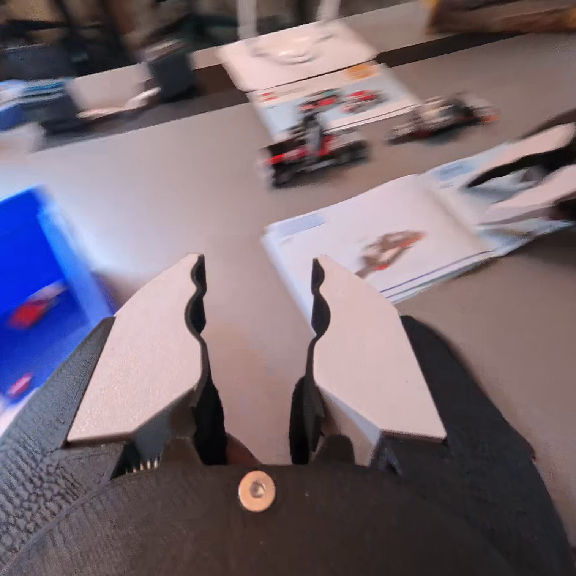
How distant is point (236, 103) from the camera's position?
17.96 inches

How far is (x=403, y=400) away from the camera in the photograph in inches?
2.79

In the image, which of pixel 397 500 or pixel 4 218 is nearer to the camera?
pixel 397 500

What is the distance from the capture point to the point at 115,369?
0.07 metres

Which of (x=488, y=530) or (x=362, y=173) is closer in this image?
(x=488, y=530)

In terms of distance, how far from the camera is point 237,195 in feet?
1.20

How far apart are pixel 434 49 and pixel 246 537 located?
682 mm

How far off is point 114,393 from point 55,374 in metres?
0.02

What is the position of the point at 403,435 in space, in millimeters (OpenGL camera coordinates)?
(22, -29, -64)

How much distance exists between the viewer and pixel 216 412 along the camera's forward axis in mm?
248

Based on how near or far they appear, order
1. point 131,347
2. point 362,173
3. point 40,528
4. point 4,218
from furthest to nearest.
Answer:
point 362,173
point 4,218
point 131,347
point 40,528

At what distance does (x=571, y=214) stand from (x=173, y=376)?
14.63 inches

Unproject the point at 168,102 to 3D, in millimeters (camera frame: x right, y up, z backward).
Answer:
(-192, 295, -461)

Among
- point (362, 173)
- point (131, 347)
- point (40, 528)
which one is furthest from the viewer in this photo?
point (362, 173)

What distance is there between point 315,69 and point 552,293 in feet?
1.47

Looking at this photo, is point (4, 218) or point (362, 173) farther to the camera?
point (362, 173)

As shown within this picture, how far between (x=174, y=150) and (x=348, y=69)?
0.31m

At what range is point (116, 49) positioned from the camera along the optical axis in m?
1.55

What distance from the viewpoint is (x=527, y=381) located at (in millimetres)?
270

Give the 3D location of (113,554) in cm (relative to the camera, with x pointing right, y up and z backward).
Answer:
(-2.5, -3.7, -4.2)

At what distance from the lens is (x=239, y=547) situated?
4.4cm

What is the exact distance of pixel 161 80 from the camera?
436 mm

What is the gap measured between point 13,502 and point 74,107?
530 millimetres
